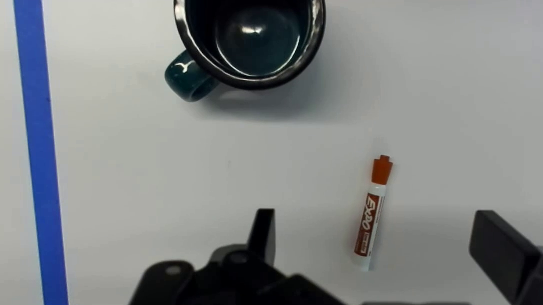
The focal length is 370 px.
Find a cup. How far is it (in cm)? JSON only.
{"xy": [252, 39], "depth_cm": 33.0}
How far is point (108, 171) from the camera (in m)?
0.353
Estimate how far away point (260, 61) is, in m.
0.333
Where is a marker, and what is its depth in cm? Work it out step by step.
Position in the image: (374, 200)
Edges: (359, 265), (384, 155)
Span in pixels = √((384 − 359)² + (265 − 155)²) = 113 px
Real span ≈ 11.9 cm
Depth = focal length × real span ÷ span in pixels = 370 × 11.9 ÷ 113 = 39.0 cm
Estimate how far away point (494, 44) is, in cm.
35.9
